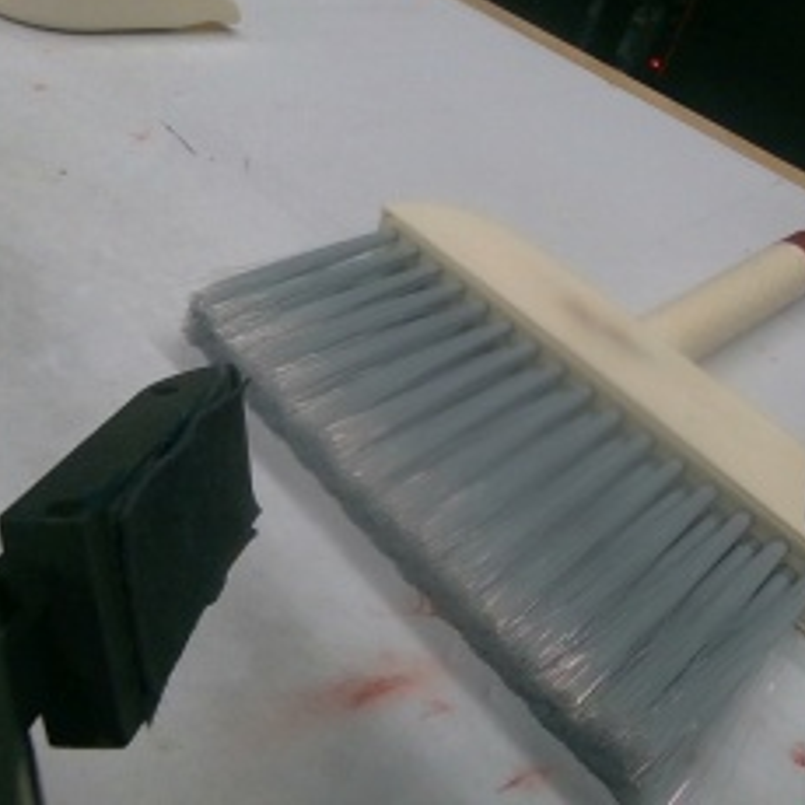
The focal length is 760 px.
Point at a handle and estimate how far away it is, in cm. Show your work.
Position in the image: (757, 288)
Edges: (731, 271), (758, 320)
Apparent size = √((758 - 731)² + (320 - 271)²) = 56 px
Real size ≈ 1.9 cm
Depth = focal length · real size / apparent size = 760 · 1.9 / 56 = 25.8 cm
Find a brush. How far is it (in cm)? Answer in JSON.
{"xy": [572, 488], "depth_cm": 17.1}
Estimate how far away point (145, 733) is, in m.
0.125
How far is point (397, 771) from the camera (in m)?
0.131
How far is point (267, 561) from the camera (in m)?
0.154
